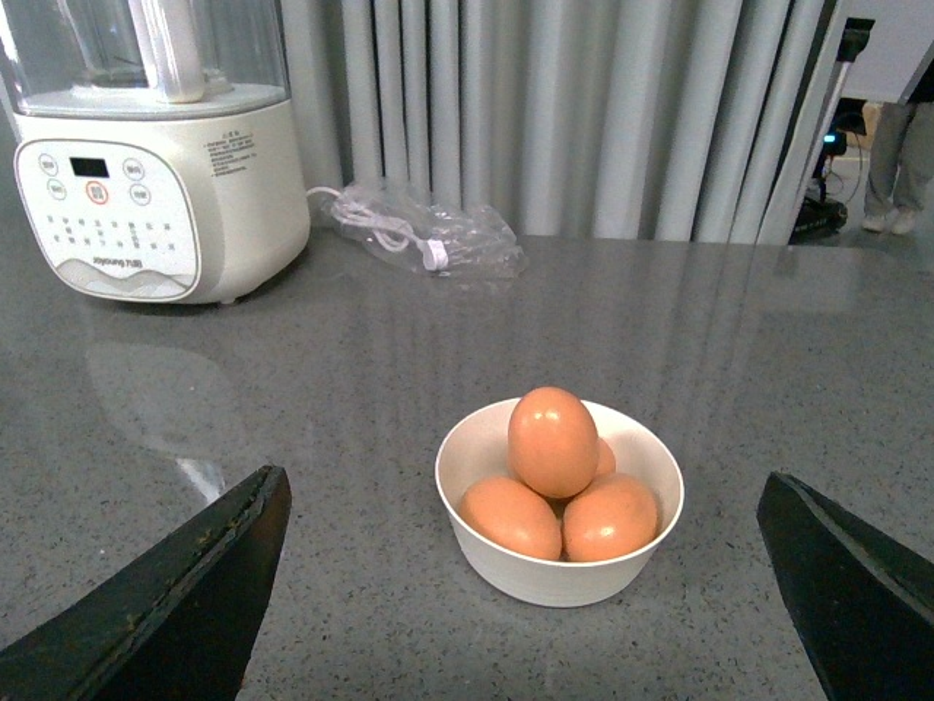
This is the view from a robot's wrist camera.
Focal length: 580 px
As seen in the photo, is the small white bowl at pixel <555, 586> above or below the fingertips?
The small white bowl at pixel <555, 586> appears below the fingertips in the photo.
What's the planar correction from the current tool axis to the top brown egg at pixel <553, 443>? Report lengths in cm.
Go 3cm right and 9cm down.
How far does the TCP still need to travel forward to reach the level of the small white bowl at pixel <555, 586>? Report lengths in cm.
9cm along the approach axis.
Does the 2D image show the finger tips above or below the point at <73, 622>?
The finger tips appear above the point at <73, 622> in the 2D image.
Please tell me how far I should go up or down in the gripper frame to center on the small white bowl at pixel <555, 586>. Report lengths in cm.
It's 14cm down in the gripper's frame.
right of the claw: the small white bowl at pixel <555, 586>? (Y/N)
Y
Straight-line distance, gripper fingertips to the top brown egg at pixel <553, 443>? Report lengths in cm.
Around 16cm, I'd say.
